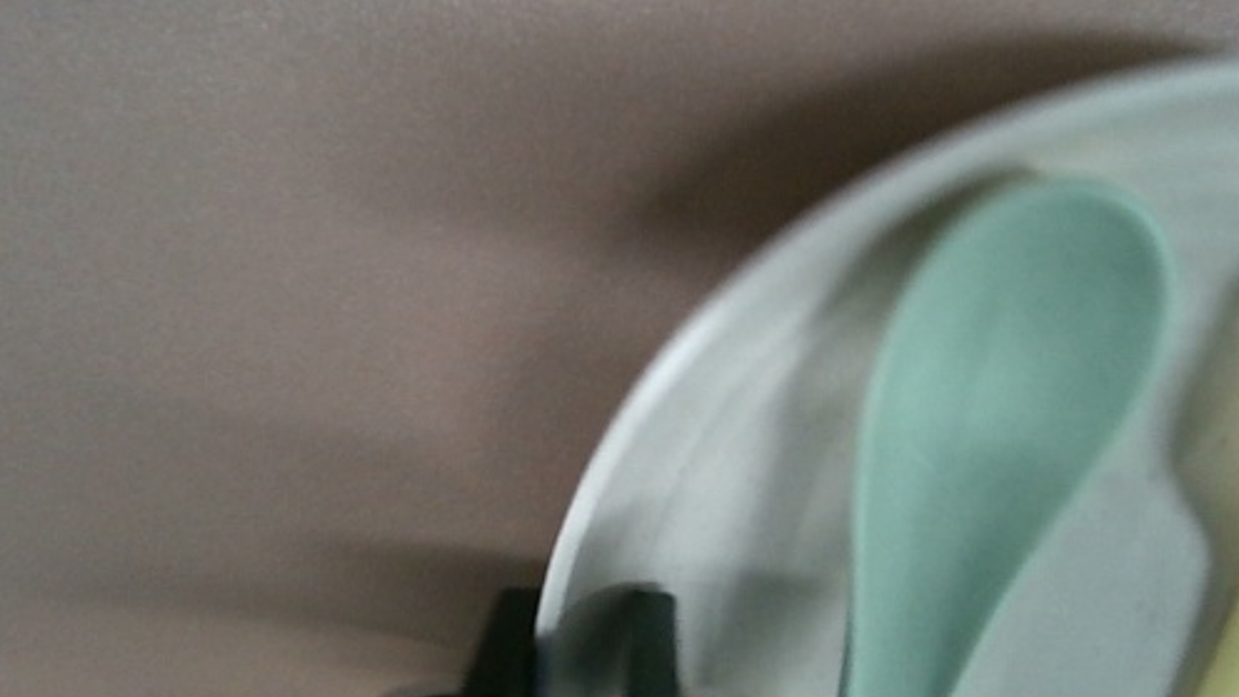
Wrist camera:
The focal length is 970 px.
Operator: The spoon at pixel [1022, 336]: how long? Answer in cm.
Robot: 7.9
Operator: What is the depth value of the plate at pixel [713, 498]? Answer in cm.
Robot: 15.7
